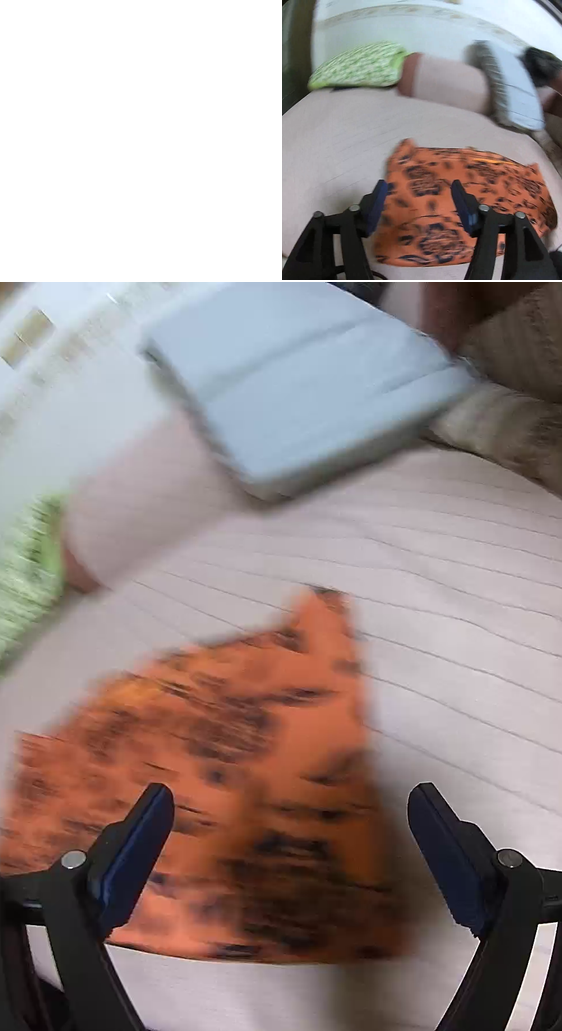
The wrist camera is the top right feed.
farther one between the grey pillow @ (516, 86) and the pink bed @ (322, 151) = The grey pillow
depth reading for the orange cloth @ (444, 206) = 22 cm
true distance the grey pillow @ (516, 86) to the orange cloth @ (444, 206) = 65 cm
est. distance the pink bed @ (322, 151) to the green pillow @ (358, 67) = 45 cm
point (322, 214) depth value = 6 cm
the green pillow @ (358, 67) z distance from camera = 52 cm
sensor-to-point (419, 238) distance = 16 cm
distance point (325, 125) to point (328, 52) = 82 cm
